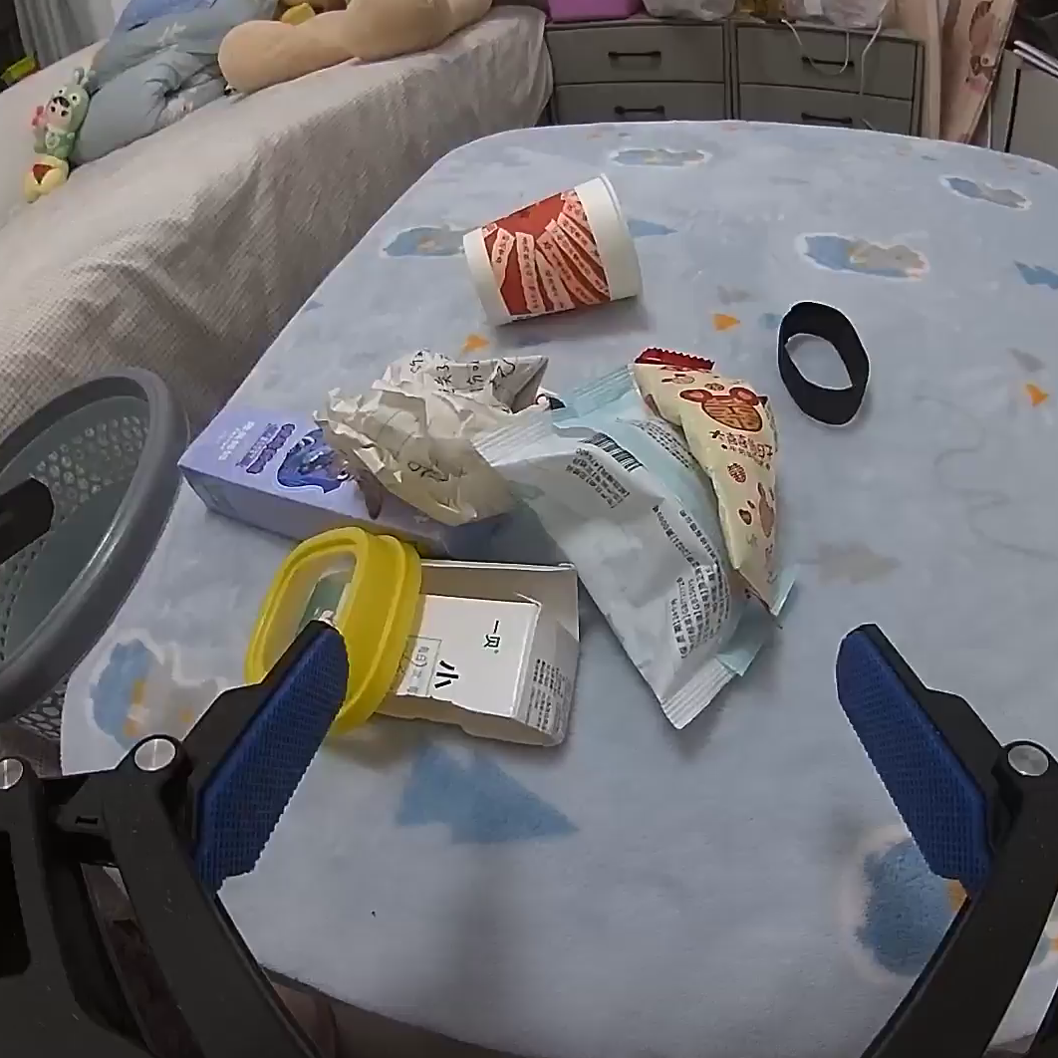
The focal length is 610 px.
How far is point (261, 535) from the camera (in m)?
0.24
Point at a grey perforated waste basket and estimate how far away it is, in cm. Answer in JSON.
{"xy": [76, 488], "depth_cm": 36.3}
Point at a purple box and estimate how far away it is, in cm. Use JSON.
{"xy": [265, 473], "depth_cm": 22.3}
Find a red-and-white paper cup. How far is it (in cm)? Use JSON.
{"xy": [554, 264], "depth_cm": 28.9}
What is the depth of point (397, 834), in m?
0.15
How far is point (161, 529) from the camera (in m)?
0.25
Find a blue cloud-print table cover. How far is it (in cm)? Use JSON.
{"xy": [992, 588], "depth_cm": 18.8}
